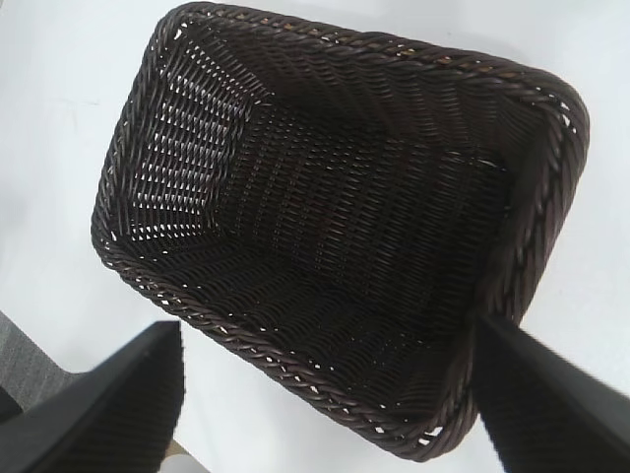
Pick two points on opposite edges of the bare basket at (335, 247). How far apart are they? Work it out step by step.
Actual size ≈ 19.2 cm
Edge pixels: (258, 367), (395, 36)
Size in pixels = sqrt((395 - 258)^2 + (367 - 36)^2) = 358 px
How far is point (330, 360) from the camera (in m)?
0.28
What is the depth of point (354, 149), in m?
0.38
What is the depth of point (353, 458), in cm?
34.2
